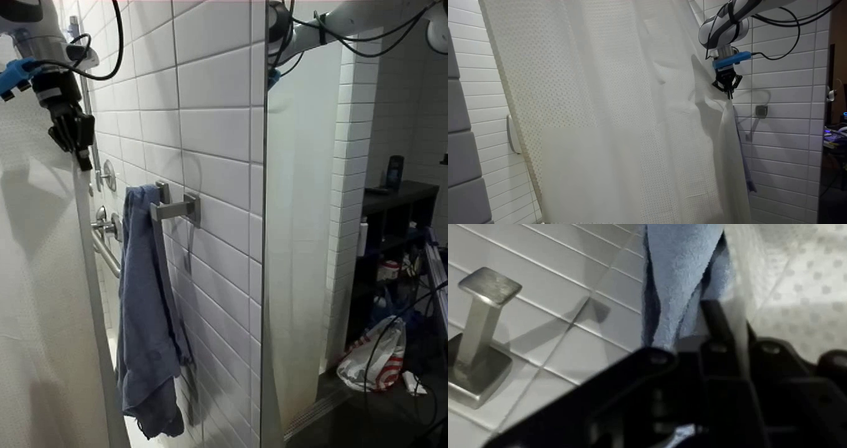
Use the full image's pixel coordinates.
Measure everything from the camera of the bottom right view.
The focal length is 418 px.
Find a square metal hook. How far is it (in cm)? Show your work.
Pixel: (478, 341)
Endpoints: (451, 397), (507, 277)
Size in pixels = sqrt((507 - 451)^2 + (397 - 277)^2) = 132 px
Actual size: about 9.7 cm
Depth = focal length * actual size / size in pixels = 418 * 9.7 / 132 = 30.7 cm
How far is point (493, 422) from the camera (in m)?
0.30
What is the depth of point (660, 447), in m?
0.12
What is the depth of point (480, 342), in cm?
29.2
